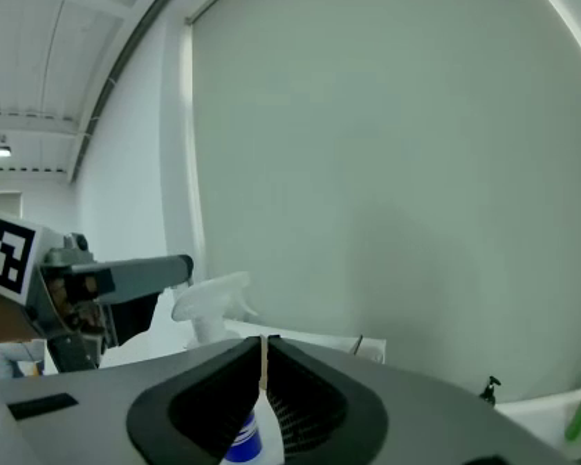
Input: From where this photo was taken, how far away is the spot at (180, 53)? Give it in cm. Round it.
Output: 87 cm.
Input: What's the extra depth of the spot at (119, 146) beyond the spot at (321, 230)? Give it in cm. Round it.
Output: 44 cm.
Input: Estimate depth: the spot at (396, 195). Give it in cm. Round it.
Output: 53 cm.
Input: Depth-wise, the spot at (96, 83) or the spot at (208, 231): which comes first?
Output: The spot at (208, 231).
Input: Please report the distance between the lens and the spot at (365, 276). Give it in cm. Round it.
Output: 58 cm.
Input: Can you estimate how far the spot at (119, 146) is from the spot at (180, 53)? Give it in cm. Round it.
Output: 73 cm.
Input: How far apart are the spot at (321, 230) and the spot at (396, 195) in real space, point to point? Give it in cm. Round it.
Output: 24 cm.
